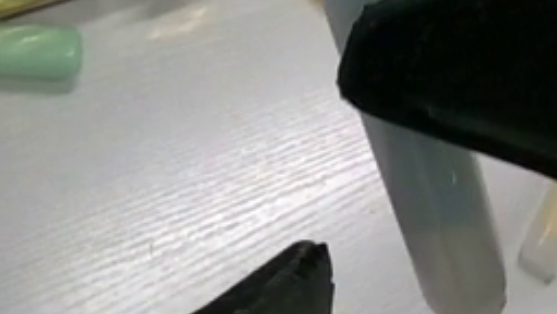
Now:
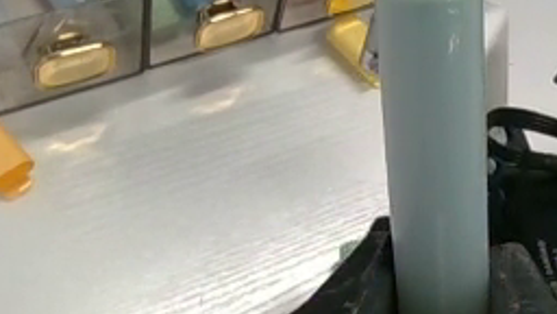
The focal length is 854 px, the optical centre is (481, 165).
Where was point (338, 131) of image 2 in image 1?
[309, 59]
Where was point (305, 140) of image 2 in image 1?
[274, 69]
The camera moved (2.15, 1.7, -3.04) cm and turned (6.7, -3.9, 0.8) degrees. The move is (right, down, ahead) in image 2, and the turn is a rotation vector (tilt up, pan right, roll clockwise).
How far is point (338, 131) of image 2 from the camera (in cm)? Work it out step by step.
In image 1: (309, 59)
Lens distortion: small
Corrected for the turn = (309, 59) rotated by (-6.7, 3.9, -0.8) degrees = (369, 162)
Parallax in x = 369 - 338 = 31 px
Pixels from centre = 369 - 481 = -112 px
Depth = (focal length * move right - pixels from centre * move ahead) / parallax = (854 * 2.15 - (-112) * (-3.04)) / 31 = (1836.1 - 340.48) / 31 = 1495.62 / 31 = 48.2 cm
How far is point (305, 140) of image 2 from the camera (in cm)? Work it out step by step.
In image 1: (274, 69)
Lens distortion: small
Corrected for the turn = (274, 69) rotated by (-6.7, 3.9, -0.8) degrees = (335, 172)
Parallax in y = 172 - 140 = 32 px
Pixels from centre = 172 - 165 = 7 px
Depth = (focal length * move down - pixels from centre * move ahead) / parallax = (854 * 1.7 - 7 * (-3.04)) / 32 = (1451.8 - (-21.28)) / 32 = 1473.08 / 32 = 46.0 cm
